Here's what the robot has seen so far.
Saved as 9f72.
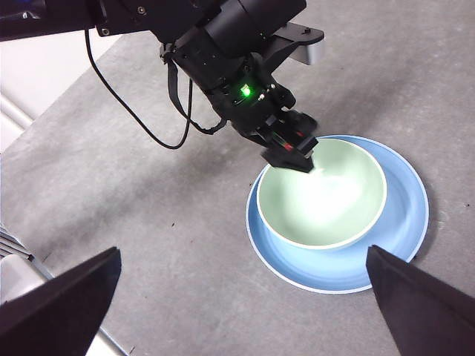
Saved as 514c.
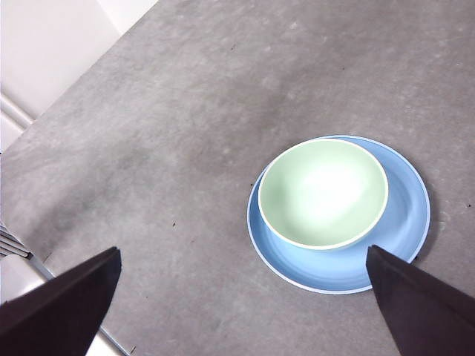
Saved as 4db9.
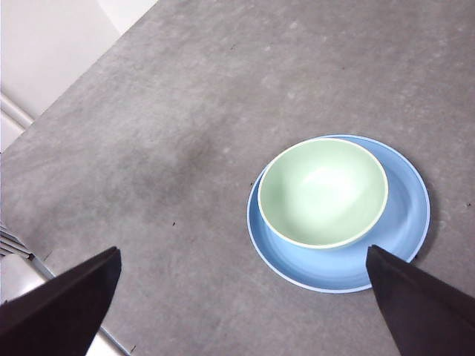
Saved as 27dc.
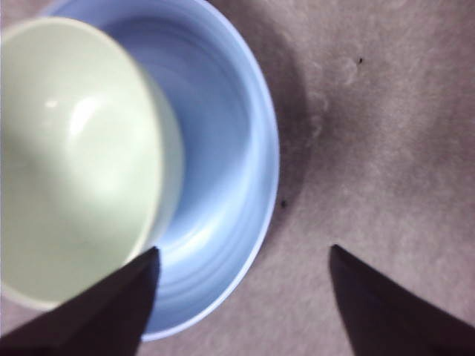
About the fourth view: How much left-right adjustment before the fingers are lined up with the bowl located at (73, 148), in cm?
About 11.4 cm left.
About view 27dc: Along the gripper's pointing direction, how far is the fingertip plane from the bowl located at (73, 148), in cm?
Looks like 11.2 cm.
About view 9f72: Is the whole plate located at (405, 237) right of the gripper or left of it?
Right, no doubt.
